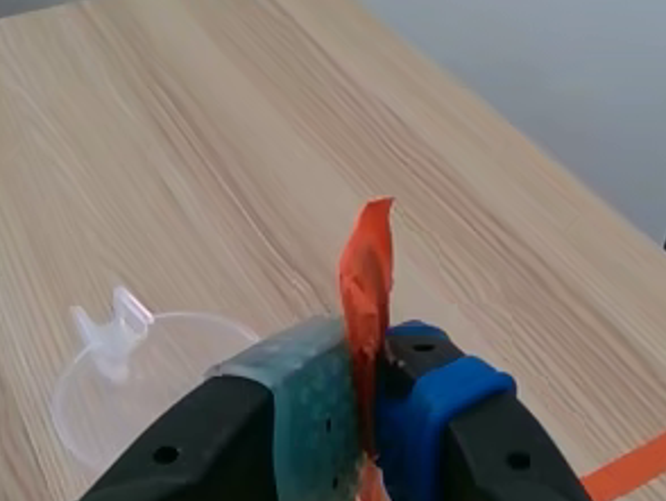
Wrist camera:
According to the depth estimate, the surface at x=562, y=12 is 97.4 centimetres from the camera.
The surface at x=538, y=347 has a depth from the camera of 50.6 centimetres.
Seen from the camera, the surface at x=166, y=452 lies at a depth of 9.2 centimetres.
